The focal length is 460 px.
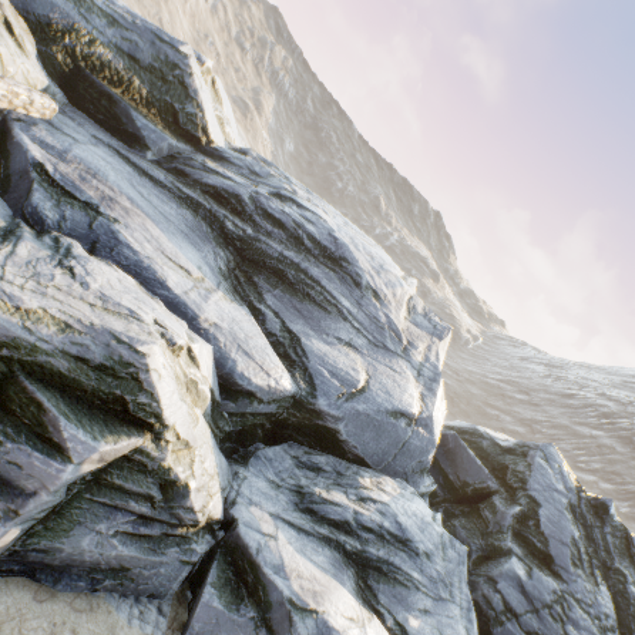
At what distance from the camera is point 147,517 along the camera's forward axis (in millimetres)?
7342

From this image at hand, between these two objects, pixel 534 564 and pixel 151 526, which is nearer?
pixel 151 526

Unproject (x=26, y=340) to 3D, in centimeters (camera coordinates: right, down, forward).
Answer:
(-357, 31, 578)

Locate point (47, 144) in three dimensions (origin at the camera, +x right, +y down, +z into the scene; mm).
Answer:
(-6396, -4071, 11517)

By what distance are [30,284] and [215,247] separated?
784 centimetres

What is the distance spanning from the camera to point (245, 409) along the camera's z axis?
1028 centimetres

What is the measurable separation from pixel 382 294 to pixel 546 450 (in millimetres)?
8823

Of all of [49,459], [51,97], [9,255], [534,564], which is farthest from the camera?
[51,97]

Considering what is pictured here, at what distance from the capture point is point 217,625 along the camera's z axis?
24.0 ft

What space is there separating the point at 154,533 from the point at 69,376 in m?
3.10

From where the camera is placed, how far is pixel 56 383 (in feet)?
20.1

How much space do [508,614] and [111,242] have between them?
13535 millimetres

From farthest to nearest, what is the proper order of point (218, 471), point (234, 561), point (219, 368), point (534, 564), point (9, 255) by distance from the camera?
1. point (534, 564)
2. point (219, 368)
3. point (218, 471)
4. point (234, 561)
5. point (9, 255)

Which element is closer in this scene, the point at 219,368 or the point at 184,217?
the point at 219,368

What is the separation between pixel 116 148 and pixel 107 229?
558 cm

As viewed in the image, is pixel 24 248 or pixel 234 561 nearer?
pixel 24 248

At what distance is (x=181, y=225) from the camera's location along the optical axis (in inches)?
532

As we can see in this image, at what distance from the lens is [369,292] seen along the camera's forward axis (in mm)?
16442

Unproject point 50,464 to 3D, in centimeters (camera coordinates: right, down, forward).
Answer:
(-324, 181, 559)

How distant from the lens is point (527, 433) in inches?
3026

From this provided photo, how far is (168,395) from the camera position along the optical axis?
7111mm

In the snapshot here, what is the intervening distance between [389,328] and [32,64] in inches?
504

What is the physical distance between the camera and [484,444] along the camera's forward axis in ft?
62.9
